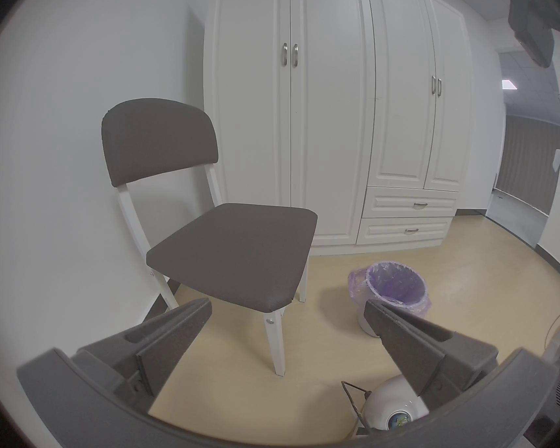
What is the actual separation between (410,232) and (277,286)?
108.8 centimetres

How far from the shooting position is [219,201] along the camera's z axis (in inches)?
25.22

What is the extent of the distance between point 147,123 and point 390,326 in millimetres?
539

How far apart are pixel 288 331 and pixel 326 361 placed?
0.186 meters

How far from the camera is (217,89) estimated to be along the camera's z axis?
0.605 m

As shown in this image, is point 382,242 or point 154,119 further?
point 382,242

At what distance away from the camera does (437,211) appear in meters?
0.859

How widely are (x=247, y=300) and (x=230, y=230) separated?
23.2 centimetres

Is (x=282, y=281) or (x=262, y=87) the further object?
(x=262, y=87)

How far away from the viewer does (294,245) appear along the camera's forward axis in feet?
1.223

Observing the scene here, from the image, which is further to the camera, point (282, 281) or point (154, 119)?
point (154, 119)

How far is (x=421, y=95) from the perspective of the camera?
0.559 metres

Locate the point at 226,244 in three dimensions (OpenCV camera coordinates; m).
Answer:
(-0.123, 0.046, 0.377)

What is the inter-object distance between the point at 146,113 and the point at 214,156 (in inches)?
10.93

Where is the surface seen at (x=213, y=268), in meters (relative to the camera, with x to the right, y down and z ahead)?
(-0.126, 0.083, 0.303)

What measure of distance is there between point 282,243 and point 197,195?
827mm

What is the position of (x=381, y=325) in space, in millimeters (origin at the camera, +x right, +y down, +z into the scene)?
(50, 52, 70)

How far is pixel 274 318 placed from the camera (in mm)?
275

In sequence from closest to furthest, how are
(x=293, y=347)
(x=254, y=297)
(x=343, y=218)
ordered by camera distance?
(x=254, y=297) < (x=293, y=347) < (x=343, y=218)

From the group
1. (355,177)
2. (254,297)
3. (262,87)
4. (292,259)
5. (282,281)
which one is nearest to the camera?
(254,297)

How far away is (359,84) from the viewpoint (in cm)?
57.7

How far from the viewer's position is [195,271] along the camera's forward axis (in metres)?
0.297

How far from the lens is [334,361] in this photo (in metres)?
0.476
